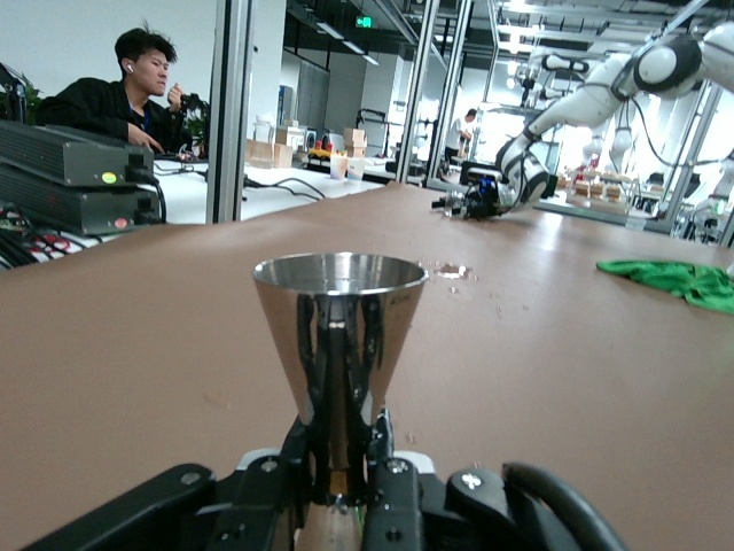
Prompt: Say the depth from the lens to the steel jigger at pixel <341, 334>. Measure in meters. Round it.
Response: 0.10 m.

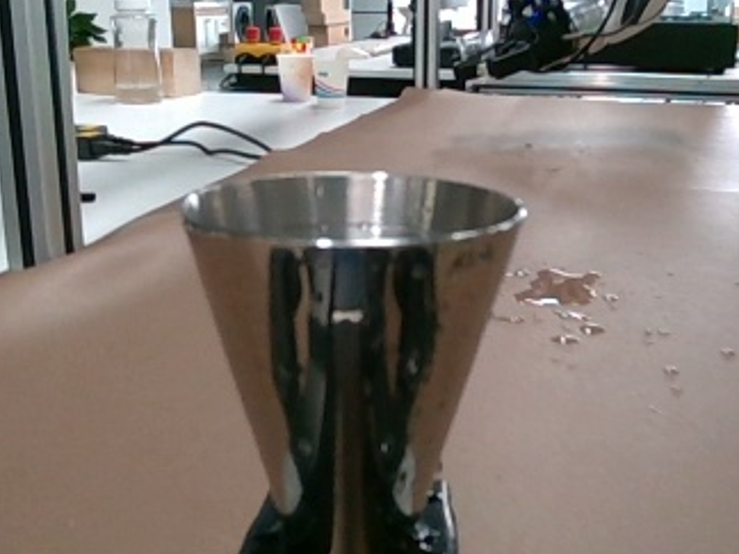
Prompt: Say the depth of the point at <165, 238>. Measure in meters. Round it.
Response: 0.72 m.

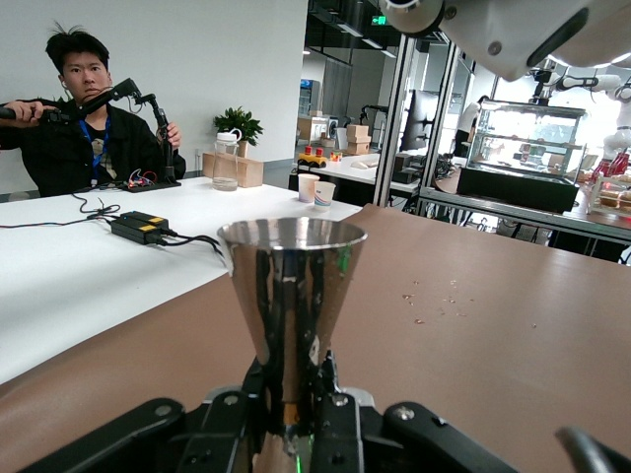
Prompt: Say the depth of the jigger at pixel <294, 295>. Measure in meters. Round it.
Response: 0.10 m.

